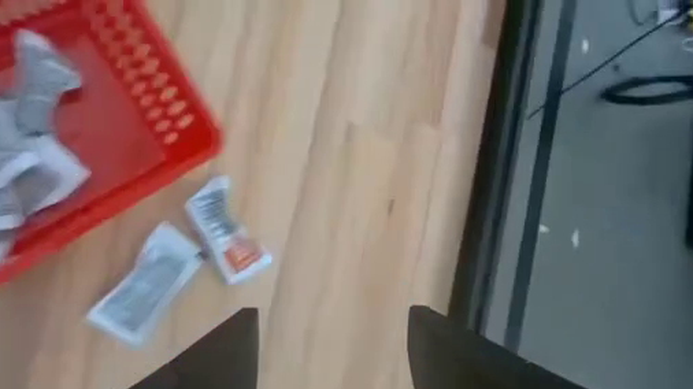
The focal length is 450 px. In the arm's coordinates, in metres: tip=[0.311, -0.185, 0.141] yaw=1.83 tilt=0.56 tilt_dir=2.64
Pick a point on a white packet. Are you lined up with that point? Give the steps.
White packet: at (126, 314)
Where the gripper would land: (207, 290)
Offset right in the picture: about -0.043 m
Offset up in the picture: about -0.011 m
Picture right, in the arm's axes = (cos(yaw), sin(yaw)) = (cos(1.83), sin(1.83)) = (-0.256, 0.967)
Picture up, in the arm's axes = (-sin(yaw), cos(yaw)) = (-0.967, -0.256)
Move = offset right * picture right + offset up * picture up = -0.043 * (-0.256, 0.967) + (-0.011) * (-0.967, -0.256) = (0.022, -0.039) m
Goal = tip + move = (0.311, -0.185) + (0.022, -0.039) = (0.333, -0.224) m
Distance to move = sqrt(0.022^2 + (-0.039)^2) = 0.045 m
Lined up (within 0.02 m)? 0.045 >= 0.02, so no
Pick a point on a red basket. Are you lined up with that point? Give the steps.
Red basket: at (136, 125)
Where the gripper would land: (207, 290)
Offset right in the picture: about -0.040 m
Offset up in the picture: about 0.088 m
Picture right, in the arm's axes = (cos(yaw), sin(yaw)) = (cos(1.83), sin(1.83)) = (-0.256, 0.967)
Picture up, in the arm's axes = (-sin(yaw), cos(yaw)) = (-0.967, -0.256)
Move = offset right * picture right + offset up * picture up = -0.040 * (-0.256, 0.967) + 0.088 * (-0.967, -0.256) = (-0.075, -0.061) m
Goal = tip + move = (0.311, -0.185) + (-0.075, -0.061) = (0.236, -0.246) m
Distance to move = sqrt((-0.075)^2 + (-0.061)^2) = 0.097 m
Lined up (within 0.02 m)? 0.097 >= 0.02, so no
